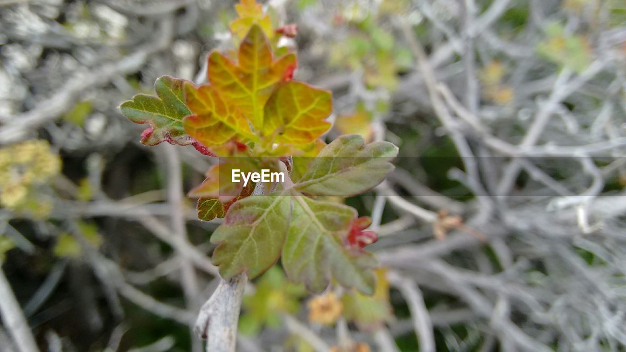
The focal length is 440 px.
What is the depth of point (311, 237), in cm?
8.1
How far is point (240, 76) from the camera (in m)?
0.079
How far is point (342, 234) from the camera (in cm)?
7.9
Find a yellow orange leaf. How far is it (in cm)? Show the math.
Position in the image: (250, 75)
Opposite edges: (235, 104), (266, 37)
Apparent size = √((266 − 235)² + (104 − 37)²) = 74 px
True size ≈ 1.3 cm
Depth = focal length × true size ÷ apparent size = 440 × 1.3 ÷ 74 = 7.7 cm
